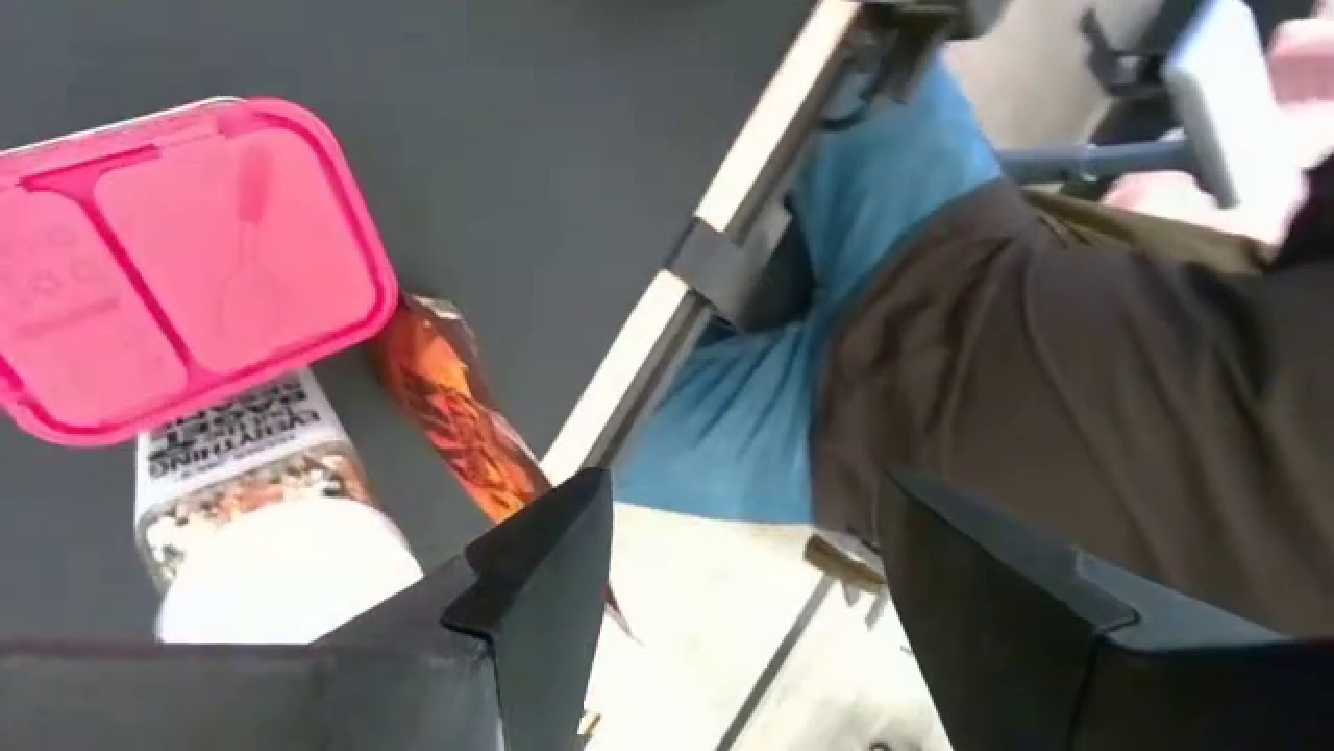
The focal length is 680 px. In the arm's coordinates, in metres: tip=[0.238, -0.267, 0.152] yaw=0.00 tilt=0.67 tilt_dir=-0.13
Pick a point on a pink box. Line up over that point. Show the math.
Pink box: at (196, 274)
Where the gripper would land: (411, 285)
Error right in the picture ≈ -0.060 m
Error up in the picture ≈ 0.031 m
Picture right, in the arm's axes = (cos(yaw), sin(yaw)) = (cos(0.00), sin(0.00)) = (1.000, 0.000)
Picture up, in the arm's axes = (-sin(yaw), cos(yaw)) = (0.000, 1.000)
Move = error right × picture right + error up × picture up = -0.060 × (1.000, 0.000) + 0.031 × (0.000, 1.000) = (-0.060, 0.031) m
New position = tip + move = (0.238, -0.267) + (-0.060, 0.031) = (0.178, -0.236) m
Length of the move = √((-0.060)² + 0.031²) = 0.068 m
Lined up before moving (within 0.02 m)? 0.068 ≥ 0.02, so no
